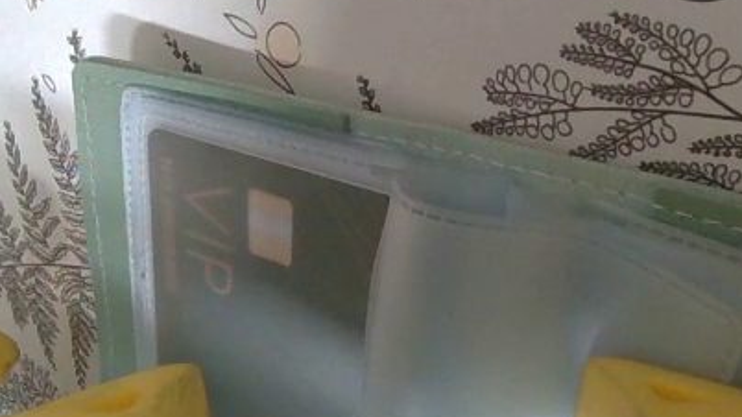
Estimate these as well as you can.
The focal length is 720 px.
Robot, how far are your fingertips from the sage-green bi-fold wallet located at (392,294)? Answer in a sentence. Measured at the fingertips, my distance to the sage-green bi-fold wallet located at (392,294) is 1.3 centimeters.
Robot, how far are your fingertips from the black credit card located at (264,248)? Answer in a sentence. Measured at the fingertips, my distance to the black credit card located at (264,248) is 3.1 centimeters.
